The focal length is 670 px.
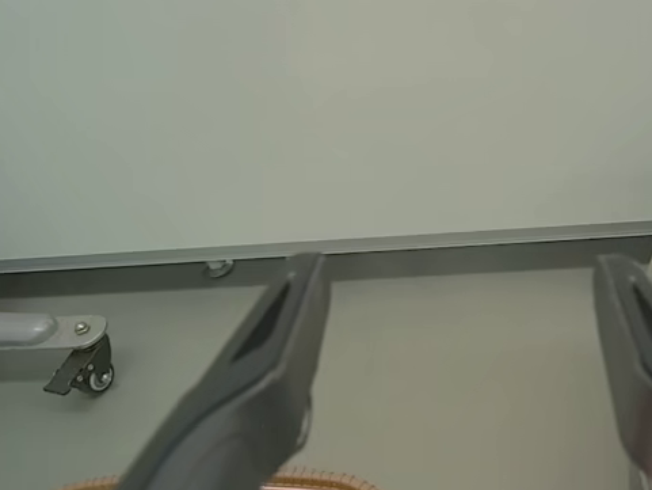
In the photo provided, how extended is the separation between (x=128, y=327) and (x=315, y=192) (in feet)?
0.990

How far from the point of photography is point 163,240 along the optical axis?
0.822m

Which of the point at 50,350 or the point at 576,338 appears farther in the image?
the point at 50,350

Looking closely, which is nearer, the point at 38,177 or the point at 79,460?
the point at 79,460

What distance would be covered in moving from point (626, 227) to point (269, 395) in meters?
0.698

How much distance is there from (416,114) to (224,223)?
26.5cm

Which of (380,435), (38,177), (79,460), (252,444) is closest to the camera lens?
(252,444)

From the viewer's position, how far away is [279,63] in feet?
2.134

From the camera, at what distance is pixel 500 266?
78.7 centimetres

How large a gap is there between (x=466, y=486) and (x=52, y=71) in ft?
1.849

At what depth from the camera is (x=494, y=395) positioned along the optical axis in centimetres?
64.7

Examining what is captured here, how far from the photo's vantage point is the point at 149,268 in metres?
0.950

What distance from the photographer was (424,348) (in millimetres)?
718

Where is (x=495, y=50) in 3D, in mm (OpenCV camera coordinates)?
(158, -181, 599)

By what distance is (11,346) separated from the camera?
2.514 ft

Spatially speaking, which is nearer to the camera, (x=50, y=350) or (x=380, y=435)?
(x=380, y=435)

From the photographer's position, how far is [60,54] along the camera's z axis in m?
0.688

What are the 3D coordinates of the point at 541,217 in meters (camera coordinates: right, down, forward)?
(0.237, -0.029, 0.706)

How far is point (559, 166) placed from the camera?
0.662 m

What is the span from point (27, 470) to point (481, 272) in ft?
1.714

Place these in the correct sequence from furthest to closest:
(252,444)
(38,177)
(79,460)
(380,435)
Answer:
1. (38,177)
2. (79,460)
3. (380,435)
4. (252,444)

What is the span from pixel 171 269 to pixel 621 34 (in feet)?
2.089

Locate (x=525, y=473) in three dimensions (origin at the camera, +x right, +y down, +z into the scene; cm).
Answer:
(17.6, 20.2, 57.6)
